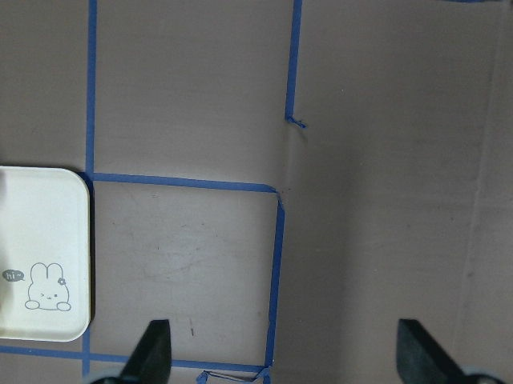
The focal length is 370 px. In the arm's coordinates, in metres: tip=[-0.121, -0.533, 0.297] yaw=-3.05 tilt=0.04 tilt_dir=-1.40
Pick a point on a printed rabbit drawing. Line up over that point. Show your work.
Printed rabbit drawing: pixel (49, 294)
Going straight down, the gripper lands at: (271, 222)
Offset right in the picture ~ -0.288 m
Offset up in the picture ~ -0.089 m
Picture right, in the arm's axes = (cos(yaw), sin(yaw)) = (cos(-3.05), sin(-3.05)) = (-0.996, -0.091)
Picture up, in the arm's axes = (-sin(yaw), cos(yaw)) = (0.091, -0.996)
Move = offset right * picture right + offset up * picture up = -0.288 * (-0.996, -0.091) + (-0.089) * (0.091, -0.996) = (0.279, 0.115) m
New position = tip + move = (-0.121, -0.533) + (0.279, 0.115) = (0.158, -0.418) m
Distance to move = sqrt(0.279**2 + 0.115**2) = 0.302 m
Lined up already (within 0.02 m)? 0.302 >= 0.02, so no
